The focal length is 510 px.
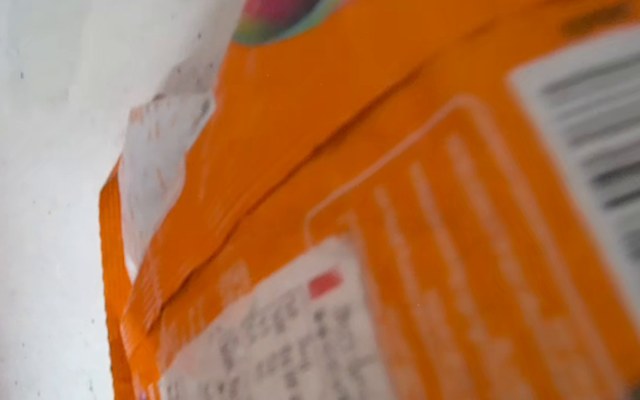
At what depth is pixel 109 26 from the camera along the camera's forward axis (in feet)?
0.474

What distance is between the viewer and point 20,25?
0.154 metres

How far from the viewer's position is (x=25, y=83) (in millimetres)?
157

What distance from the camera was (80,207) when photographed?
0.516ft

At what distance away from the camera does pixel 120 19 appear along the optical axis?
14.3 centimetres

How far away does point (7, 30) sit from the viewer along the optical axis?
15.6 cm

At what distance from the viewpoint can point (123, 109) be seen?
14.7 cm
